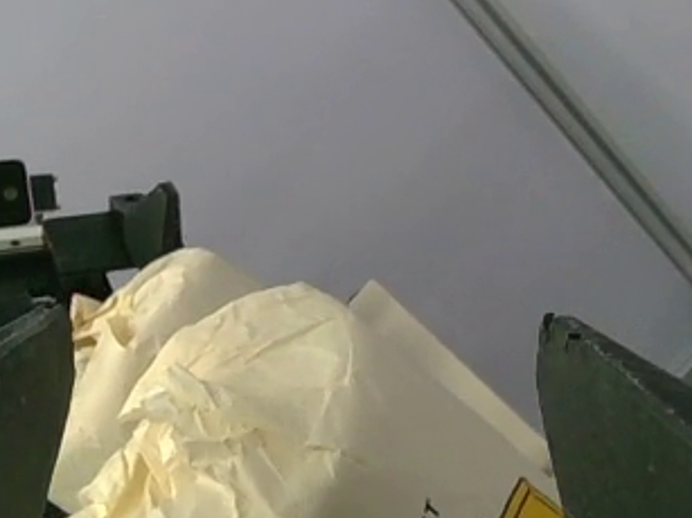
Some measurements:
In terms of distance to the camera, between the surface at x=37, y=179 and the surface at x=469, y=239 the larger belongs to the surface at x=469, y=239.
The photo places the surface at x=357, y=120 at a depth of 83 cm.
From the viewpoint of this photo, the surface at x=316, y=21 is 80 cm away.
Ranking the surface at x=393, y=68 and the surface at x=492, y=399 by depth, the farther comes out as the surface at x=393, y=68.
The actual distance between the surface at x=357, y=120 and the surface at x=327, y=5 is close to 11 cm.
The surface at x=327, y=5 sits 80 cm from the camera.
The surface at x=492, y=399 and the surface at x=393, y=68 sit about 54 cm from each other.
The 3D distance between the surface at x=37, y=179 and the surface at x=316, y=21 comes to 36 cm.
